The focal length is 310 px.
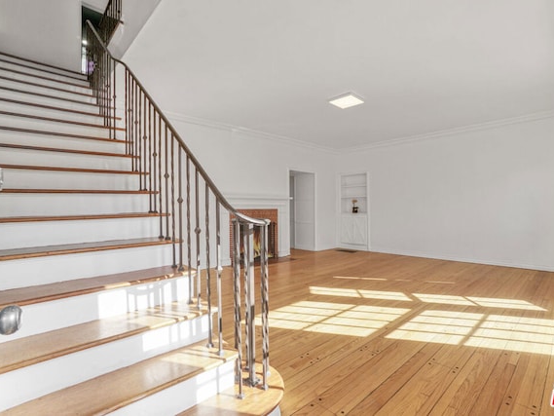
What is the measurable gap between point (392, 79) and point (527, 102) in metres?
2.58

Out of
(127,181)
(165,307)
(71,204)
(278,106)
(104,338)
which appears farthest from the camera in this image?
(278,106)

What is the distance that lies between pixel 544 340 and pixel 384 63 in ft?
10.1

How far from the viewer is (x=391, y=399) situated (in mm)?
1829

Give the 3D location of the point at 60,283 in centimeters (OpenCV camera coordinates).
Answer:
(-127, 44, 186)

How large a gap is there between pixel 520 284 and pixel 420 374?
11.1 feet

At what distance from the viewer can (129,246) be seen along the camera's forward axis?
215cm

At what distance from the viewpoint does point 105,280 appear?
6.35ft

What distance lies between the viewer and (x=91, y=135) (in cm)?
338

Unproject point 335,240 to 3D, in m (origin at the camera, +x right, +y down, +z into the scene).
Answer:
(1.59, 0.87, 8.24)

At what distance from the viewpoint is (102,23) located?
4.85 meters

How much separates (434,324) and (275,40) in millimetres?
3195

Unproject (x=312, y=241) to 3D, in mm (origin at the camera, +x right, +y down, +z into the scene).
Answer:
(907, 846, 7831)

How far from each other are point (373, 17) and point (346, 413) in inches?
118

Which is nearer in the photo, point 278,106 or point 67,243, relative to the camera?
point 67,243

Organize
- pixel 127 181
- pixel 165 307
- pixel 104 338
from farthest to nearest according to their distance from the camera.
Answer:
pixel 127 181
pixel 165 307
pixel 104 338

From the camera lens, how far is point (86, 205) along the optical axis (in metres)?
2.49

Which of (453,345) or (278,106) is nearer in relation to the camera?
(453,345)

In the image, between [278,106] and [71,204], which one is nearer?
[71,204]

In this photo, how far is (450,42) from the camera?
298 cm

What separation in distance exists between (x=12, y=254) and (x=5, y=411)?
0.81 m

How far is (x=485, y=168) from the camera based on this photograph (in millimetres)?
5825

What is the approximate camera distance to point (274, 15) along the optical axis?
8.75ft
